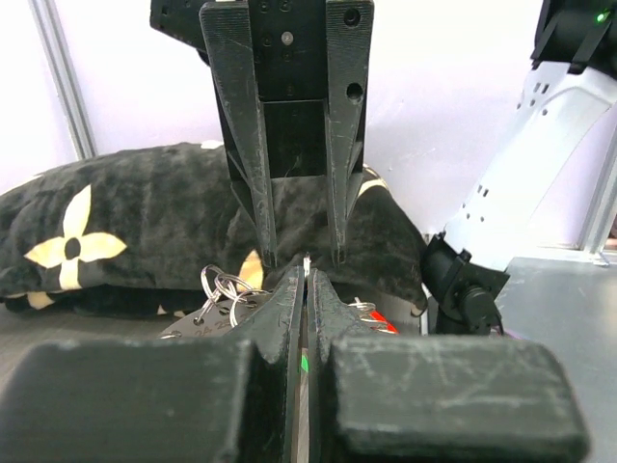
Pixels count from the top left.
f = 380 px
- How far from the camera would you say pixel column 147, row 165 is? Measure in mm.
- 515 mm.
- How far is pixel column 465, row 71 from pixel column 370, row 159? Measure in mm.
- 211 mm.
- Quick check: how far is pixel column 80, row 170 from pixel column 147, row 165? Measure in mm.
- 101 mm.
- What's the depth to pixel column 80, row 170? Measure in mm.
- 525 mm.
- depth from camera for pixel column 527, row 109
Measure in mm.
- 342 mm.
